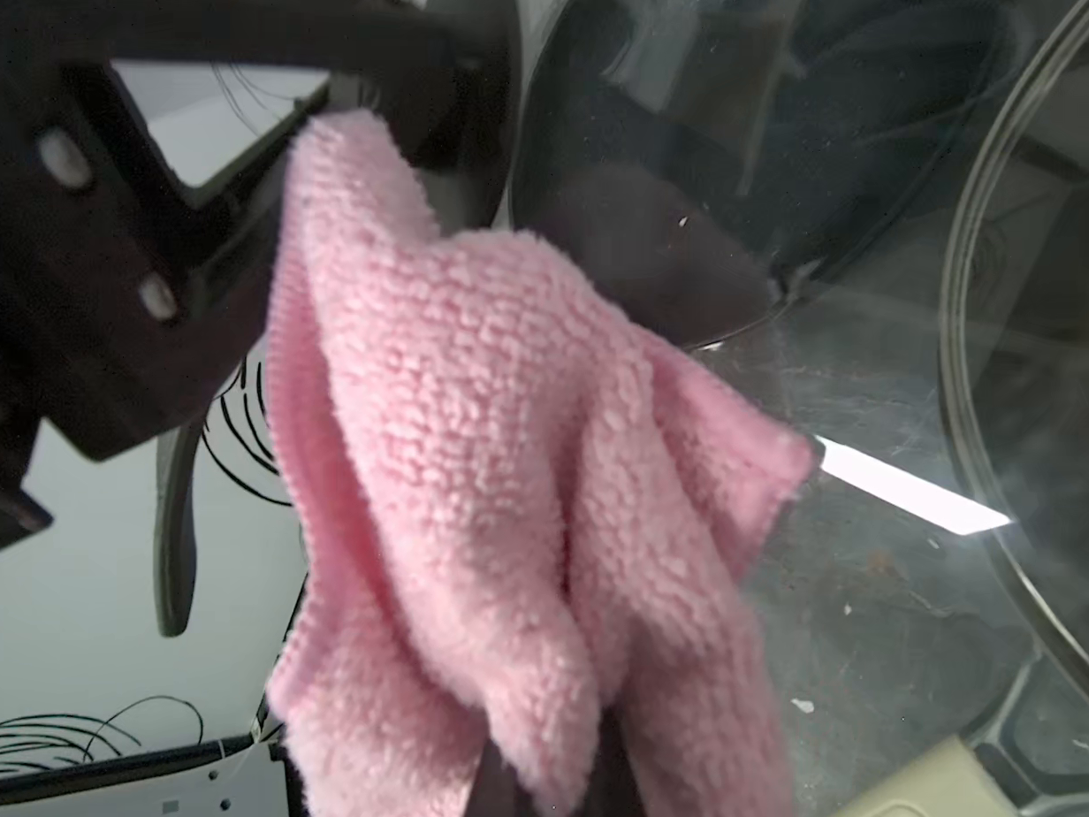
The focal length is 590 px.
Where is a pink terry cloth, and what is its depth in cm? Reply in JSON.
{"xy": [536, 482], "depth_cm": 7.7}
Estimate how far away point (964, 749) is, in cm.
19.7
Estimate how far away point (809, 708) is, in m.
0.316
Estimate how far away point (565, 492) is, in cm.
8.1
